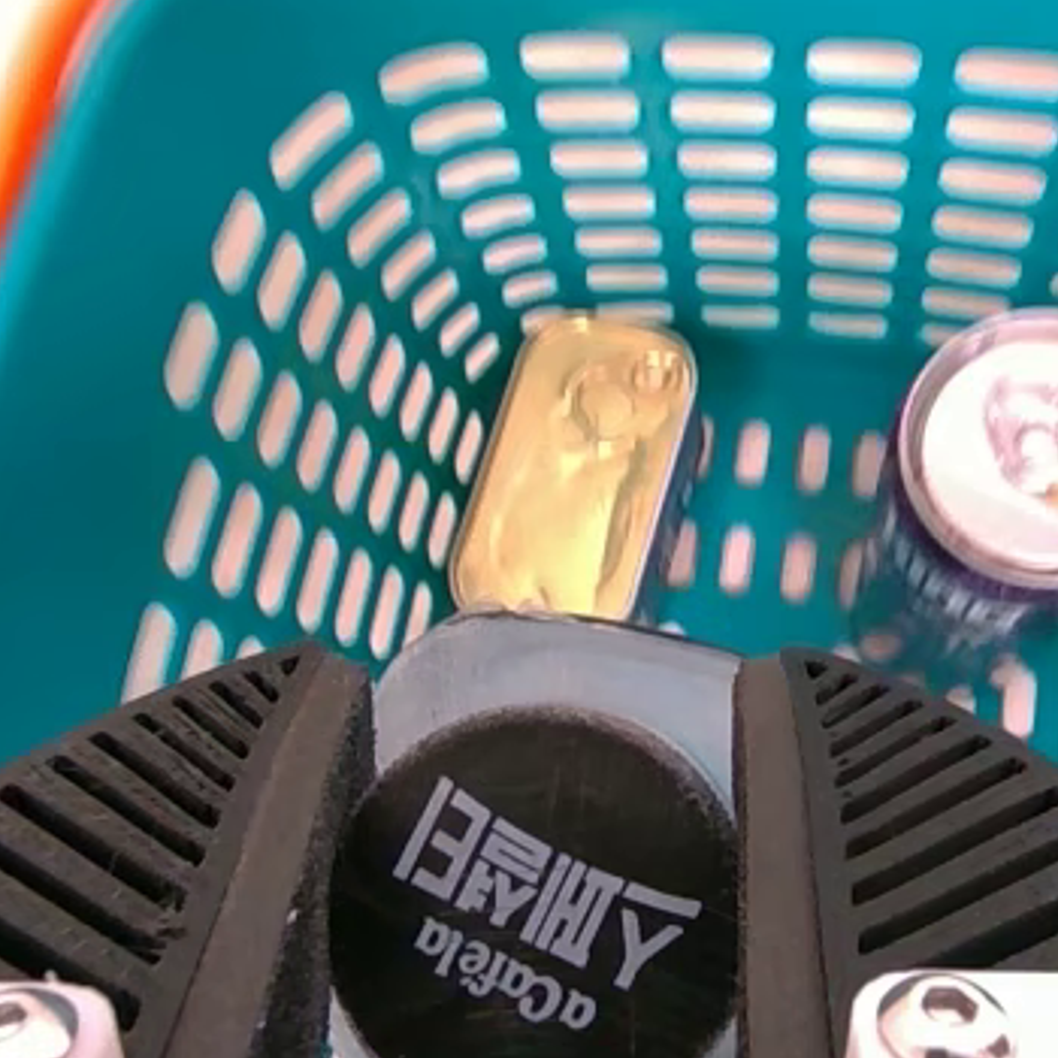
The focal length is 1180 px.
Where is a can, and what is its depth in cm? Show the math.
Pixel: (578, 503)
Edge pixels: (491, 445), (680, 508)
Span in the image = sqrt((680 - 491)^2 + (508 - 445)^2) = 199 px
Physical span: about 6.0 cm
Distance from the camera = focal length * physical span / span in the image = 1180 * 6.0 / 199 = 35.6 cm
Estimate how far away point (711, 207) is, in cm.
33.3
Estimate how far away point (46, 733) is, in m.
0.224
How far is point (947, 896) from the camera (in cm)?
8.5
